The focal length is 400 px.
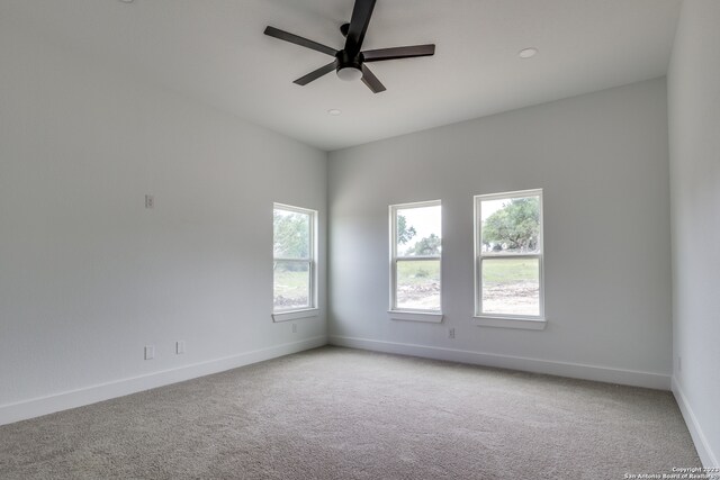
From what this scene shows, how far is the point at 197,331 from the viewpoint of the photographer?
4.21 meters

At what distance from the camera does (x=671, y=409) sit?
3.16m

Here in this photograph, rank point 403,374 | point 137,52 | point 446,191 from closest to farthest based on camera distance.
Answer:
1. point 137,52
2. point 403,374
3. point 446,191

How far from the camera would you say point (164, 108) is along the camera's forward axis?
401 cm

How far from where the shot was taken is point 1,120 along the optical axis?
2.96 meters

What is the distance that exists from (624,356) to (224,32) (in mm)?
4503

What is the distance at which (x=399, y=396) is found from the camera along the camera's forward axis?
3555mm

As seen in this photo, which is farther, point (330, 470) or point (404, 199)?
point (404, 199)

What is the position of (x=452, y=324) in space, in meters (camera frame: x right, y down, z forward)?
(1.11, 1.01, 4.86)

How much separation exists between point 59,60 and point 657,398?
5690mm

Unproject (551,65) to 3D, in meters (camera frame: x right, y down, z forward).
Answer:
(1.69, -1.54, 3.56)

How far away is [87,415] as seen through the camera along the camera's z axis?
3068 mm

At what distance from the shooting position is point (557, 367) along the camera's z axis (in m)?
4.17

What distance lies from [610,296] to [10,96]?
536 centimetres

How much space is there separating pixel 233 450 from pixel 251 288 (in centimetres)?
247

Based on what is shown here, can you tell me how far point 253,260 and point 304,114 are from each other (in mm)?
1817

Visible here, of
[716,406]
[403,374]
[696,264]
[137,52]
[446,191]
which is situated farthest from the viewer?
[446,191]

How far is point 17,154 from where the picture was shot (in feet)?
9.93

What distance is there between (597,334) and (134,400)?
4.30 metres

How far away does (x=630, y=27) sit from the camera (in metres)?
3.00

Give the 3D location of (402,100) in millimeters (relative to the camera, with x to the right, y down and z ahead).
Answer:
(447, -1478, 4289)

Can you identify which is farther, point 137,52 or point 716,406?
point 137,52

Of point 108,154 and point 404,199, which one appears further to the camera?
point 404,199
